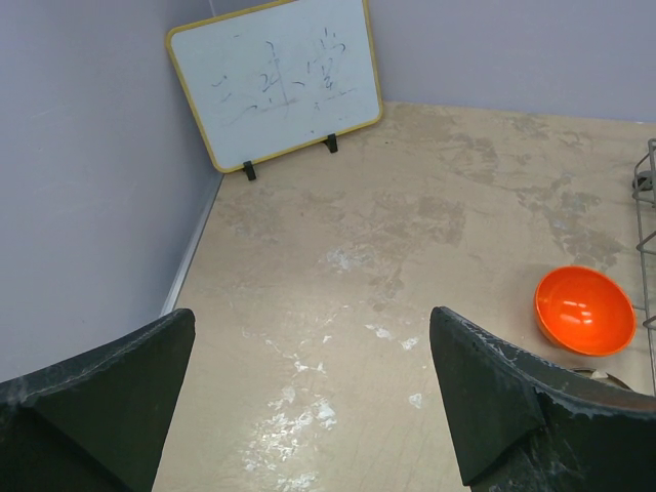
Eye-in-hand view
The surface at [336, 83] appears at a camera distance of 0.638 meters.
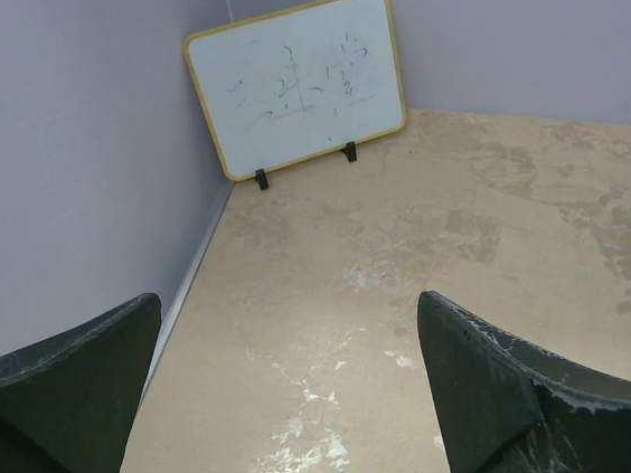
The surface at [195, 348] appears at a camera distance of 0.537 meters.
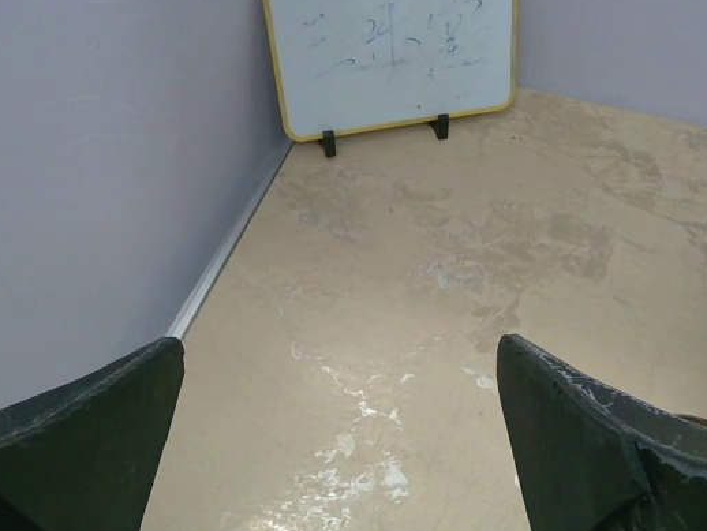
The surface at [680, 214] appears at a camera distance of 0.604 meters.
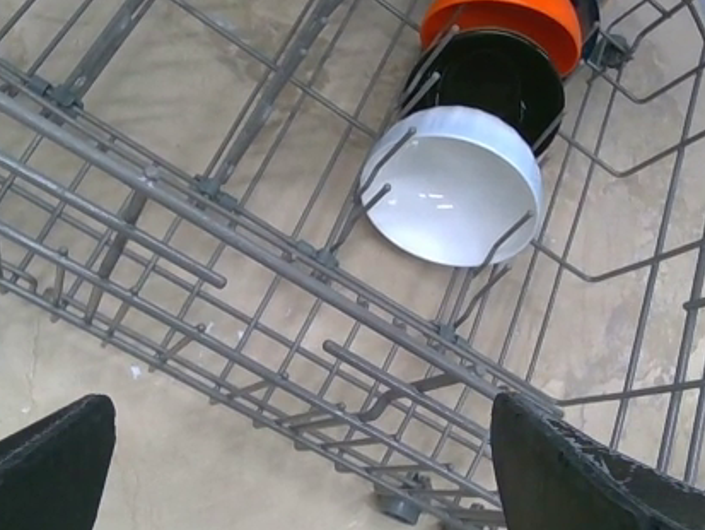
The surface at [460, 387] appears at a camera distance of 0.486 meters.
